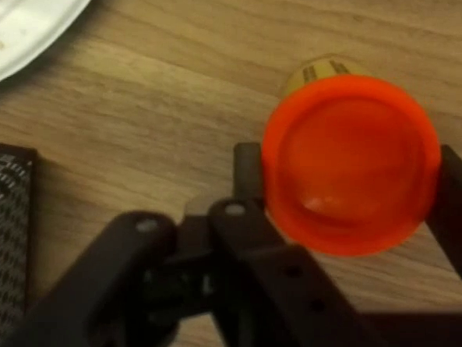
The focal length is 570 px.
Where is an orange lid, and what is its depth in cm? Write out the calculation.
Position in the image: (350, 141)
Opposite edges: (351, 75), (351, 255)
Apparent size = 255 − 75 = 180 px
Actual size ≈ 5.0 cm
Depth = focal length × actual size ÷ apparent size = 570 × 5.0 ÷ 180 = 15.8 cm
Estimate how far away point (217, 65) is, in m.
0.207
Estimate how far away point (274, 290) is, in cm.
9.1
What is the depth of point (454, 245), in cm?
14.3
